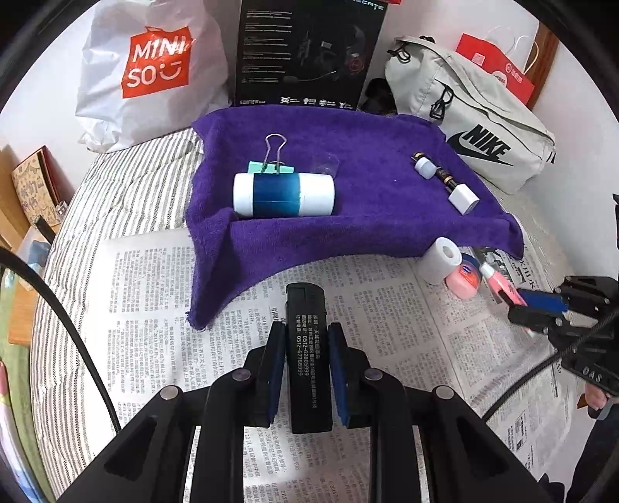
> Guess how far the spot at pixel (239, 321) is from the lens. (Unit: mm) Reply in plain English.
About 148 millimeters.
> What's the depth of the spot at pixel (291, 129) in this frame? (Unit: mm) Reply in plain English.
It's 262 millimeters away.
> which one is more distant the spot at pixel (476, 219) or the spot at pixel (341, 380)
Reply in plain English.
The spot at pixel (476, 219).
